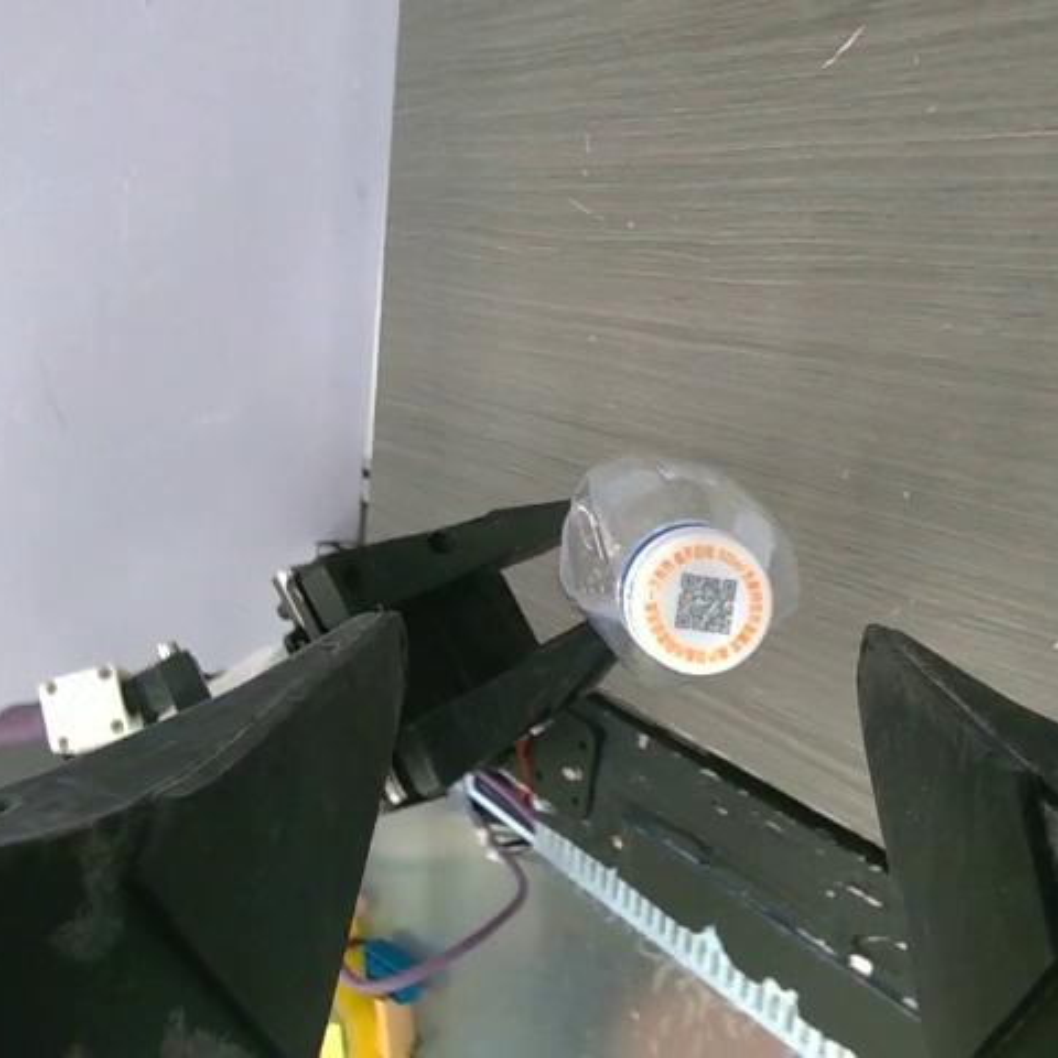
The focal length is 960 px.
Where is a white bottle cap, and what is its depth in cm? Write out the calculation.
Position in the image: (695, 585)
Opposite edges: (641, 546), (749, 653)
Size in the image = sqrt((749 - 641)^2 + (653 - 546)^2) = 152 px
True size ≈ 3.1 cm
Depth = focal length * true size / size in the image = 960 * 3.1 / 152 = 19.6 cm
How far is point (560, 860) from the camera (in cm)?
65.2
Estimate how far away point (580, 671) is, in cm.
31.7
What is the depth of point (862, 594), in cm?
46.5
